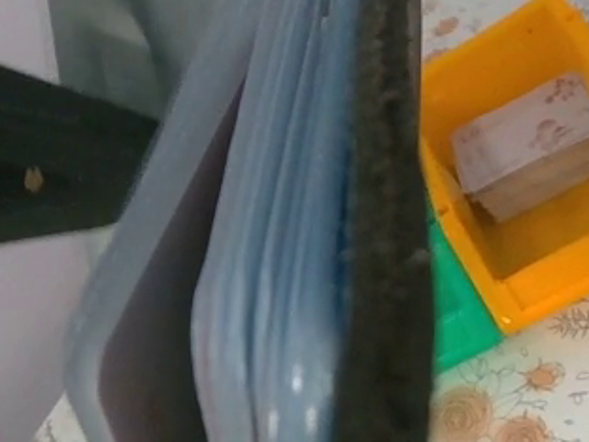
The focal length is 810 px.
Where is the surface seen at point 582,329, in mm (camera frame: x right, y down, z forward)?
(162, 61, 448)

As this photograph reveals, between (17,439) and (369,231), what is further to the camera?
(17,439)

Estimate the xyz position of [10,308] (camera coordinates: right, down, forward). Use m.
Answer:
(-0.242, 0.076, 0.690)

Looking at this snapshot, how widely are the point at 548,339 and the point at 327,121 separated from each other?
421 millimetres

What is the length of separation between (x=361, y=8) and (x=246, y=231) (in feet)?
0.090

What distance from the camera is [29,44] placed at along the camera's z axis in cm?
66.0

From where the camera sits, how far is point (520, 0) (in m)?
0.641

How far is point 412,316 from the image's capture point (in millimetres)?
55

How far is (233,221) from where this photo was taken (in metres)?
0.062

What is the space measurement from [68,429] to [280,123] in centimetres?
64.2

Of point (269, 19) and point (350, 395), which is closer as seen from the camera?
point (350, 395)

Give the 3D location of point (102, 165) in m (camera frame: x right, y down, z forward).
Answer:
(-0.027, -0.008, 0.117)

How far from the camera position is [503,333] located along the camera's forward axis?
441 mm

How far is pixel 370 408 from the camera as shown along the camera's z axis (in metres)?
0.053

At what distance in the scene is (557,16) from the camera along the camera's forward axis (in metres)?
0.488

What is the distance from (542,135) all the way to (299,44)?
1.455 ft

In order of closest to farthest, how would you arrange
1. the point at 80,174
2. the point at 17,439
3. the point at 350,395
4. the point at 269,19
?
1. the point at 350,395
2. the point at 269,19
3. the point at 80,174
4. the point at 17,439

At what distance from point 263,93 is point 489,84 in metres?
0.480

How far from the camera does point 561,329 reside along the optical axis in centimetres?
45.5

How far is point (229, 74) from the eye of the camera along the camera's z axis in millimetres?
78

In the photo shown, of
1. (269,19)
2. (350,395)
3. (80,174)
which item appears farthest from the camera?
(80,174)

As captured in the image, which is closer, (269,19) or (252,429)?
(252,429)

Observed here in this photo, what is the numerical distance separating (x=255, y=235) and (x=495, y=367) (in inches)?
16.94
